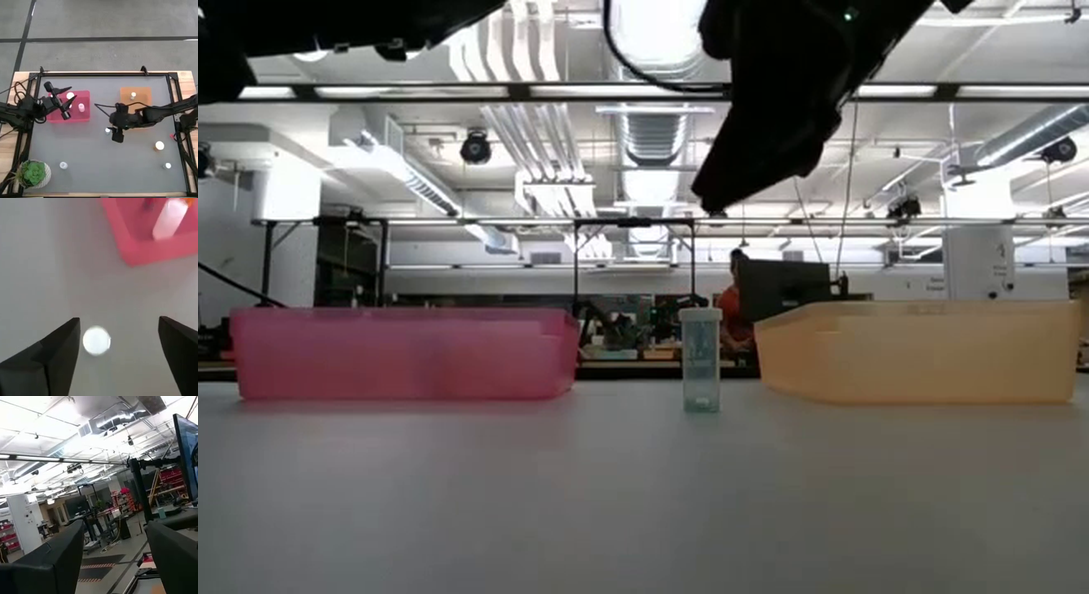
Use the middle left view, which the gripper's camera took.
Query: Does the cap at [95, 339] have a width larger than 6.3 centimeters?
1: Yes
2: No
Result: 2
